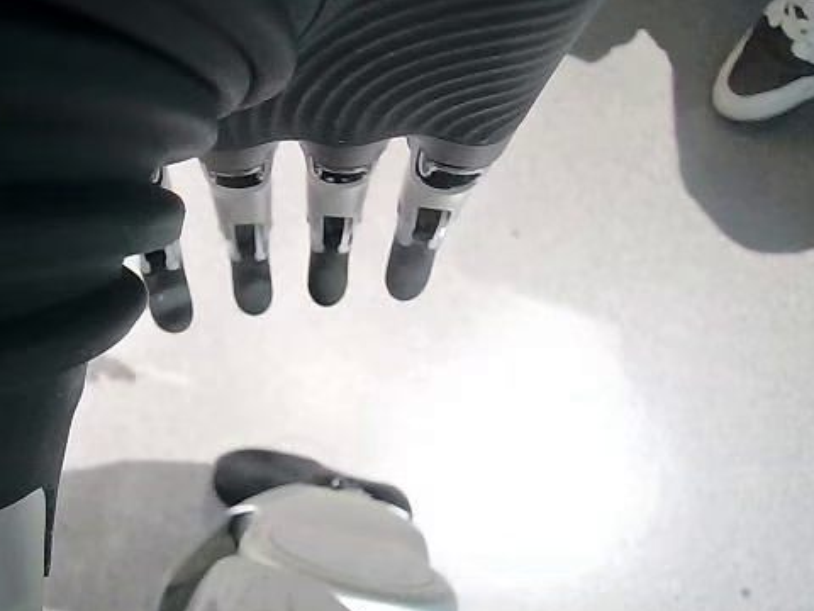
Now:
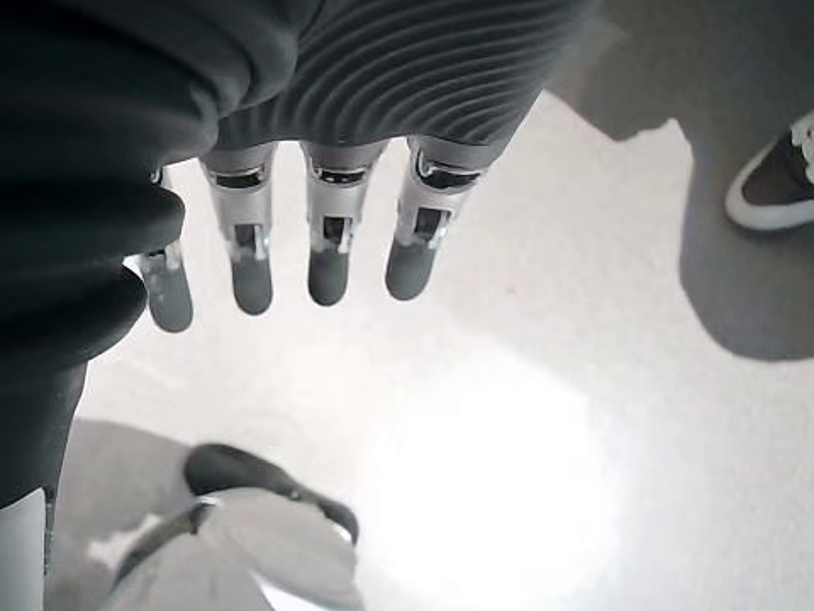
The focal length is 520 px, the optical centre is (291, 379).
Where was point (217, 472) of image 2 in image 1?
[248, 478]
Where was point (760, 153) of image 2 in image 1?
[738, 44]
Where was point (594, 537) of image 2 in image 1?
[657, 469]
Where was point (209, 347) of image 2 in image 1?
[214, 350]
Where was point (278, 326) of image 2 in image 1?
[283, 316]
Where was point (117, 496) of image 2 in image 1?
[149, 525]
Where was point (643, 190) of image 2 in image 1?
[628, 105]
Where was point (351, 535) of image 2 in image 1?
[407, 512]
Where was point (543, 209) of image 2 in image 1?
[530, 143]
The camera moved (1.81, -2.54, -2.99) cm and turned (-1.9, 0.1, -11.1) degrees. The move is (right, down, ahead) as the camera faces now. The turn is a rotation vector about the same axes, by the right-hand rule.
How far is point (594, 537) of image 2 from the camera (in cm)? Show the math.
In image 1: (657, 469)
Lens distortion: small
Without the rotation = (657, 469) rotated by (1.9, -0.1, 11.1) degrees = (631, 519)
Parallax in x = 631 - 594 = 37 px
Pixels from centre = 631 - 291 = 340 px
Depth = (focal length * move right - pixels from centre * move ahead) / parallax = (520 * 1.81 - 340 * (-2.99)) / 37 = (941.2 - (-1016.6)) / 37 = 1957.8 / 37 = 52.9 cm
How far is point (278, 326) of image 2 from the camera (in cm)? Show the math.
In image 1: (283, 316)
Lens distortion: small
Without the rotation = (283, 316) rotated by (1.9, -0.1, 11.1) degrees = (296, 298)
Parallax in y = 298 - 326 = -28 px
Pixels from centre = 298 - 379 = -81 px
Depth = (focal length * move down - pixels from centre * move ahead) / parallax = (520 * (-2.54) - (-81) * (-2.99)) / (-28) = (-1320.8 - 242.19) / (-28) = -1562.99 / (-28) = 55.8 cm
